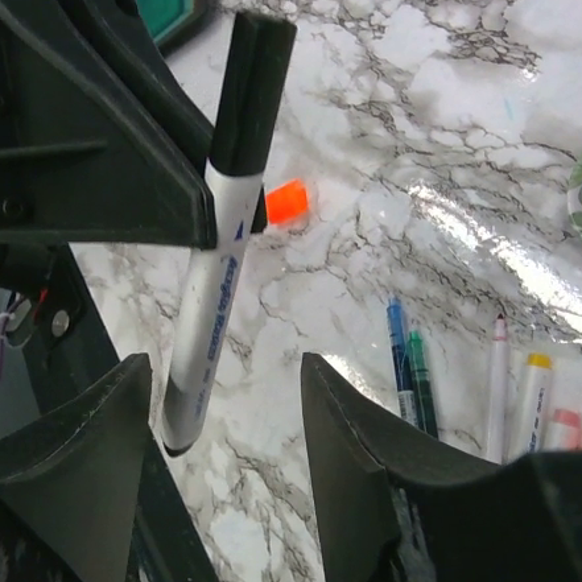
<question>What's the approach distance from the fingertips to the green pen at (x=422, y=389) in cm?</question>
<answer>roughly 6.8 centimeters</answer>
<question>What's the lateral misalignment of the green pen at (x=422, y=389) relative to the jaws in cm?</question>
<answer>right: 10.7 centimeters</answer>
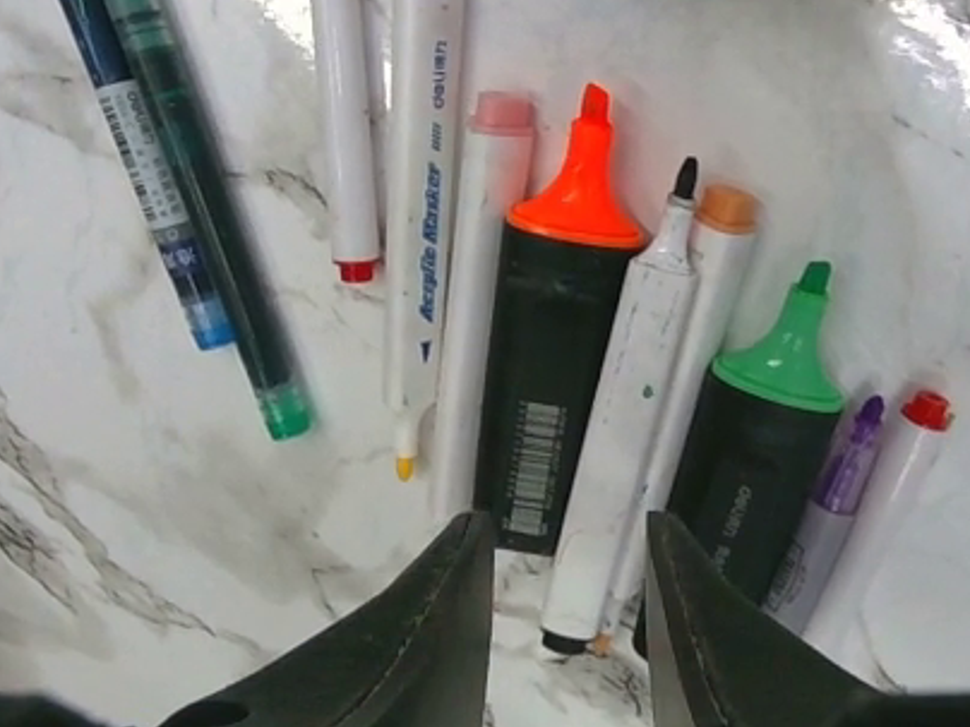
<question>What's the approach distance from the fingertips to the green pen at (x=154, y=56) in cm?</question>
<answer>roughly 9.4 centimeters</answer>
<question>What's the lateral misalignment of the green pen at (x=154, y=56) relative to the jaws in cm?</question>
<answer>left: 8.4 centimeters</answer>
